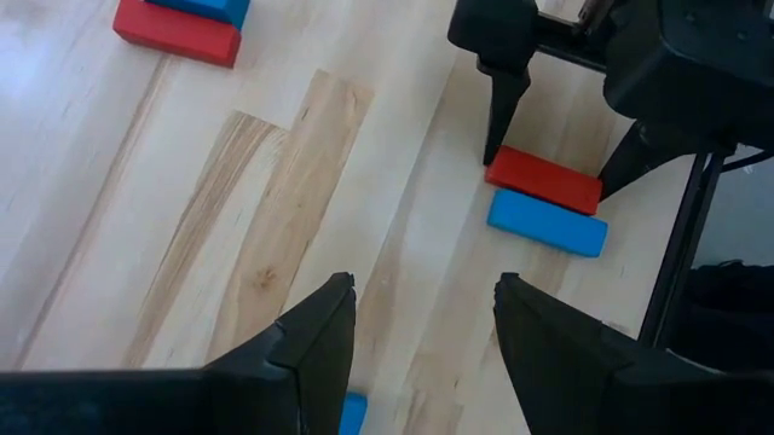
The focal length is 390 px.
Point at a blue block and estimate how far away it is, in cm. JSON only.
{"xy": [525, 216], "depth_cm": 25.5}
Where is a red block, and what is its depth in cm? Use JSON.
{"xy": [520, 170], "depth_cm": 26.0}
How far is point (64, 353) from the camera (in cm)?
24.8
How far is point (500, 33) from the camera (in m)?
0.198
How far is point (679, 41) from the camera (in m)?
0.141
